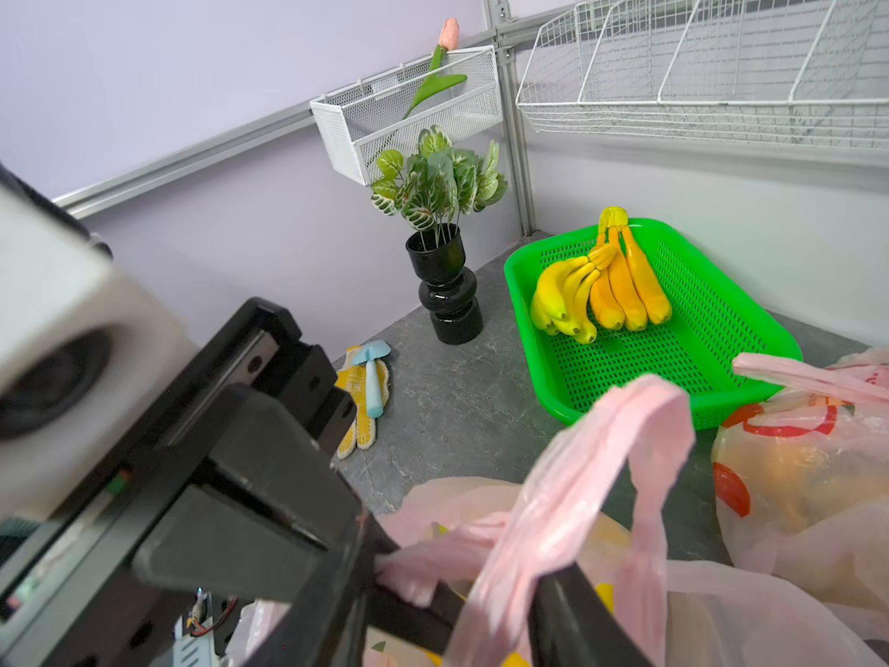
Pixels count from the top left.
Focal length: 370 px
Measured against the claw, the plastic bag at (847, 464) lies right.
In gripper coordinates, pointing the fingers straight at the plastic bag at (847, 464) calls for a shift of 302 millimetres to the right and 126 millimetres down.
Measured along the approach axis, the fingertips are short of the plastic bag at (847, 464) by 148 millimetres.
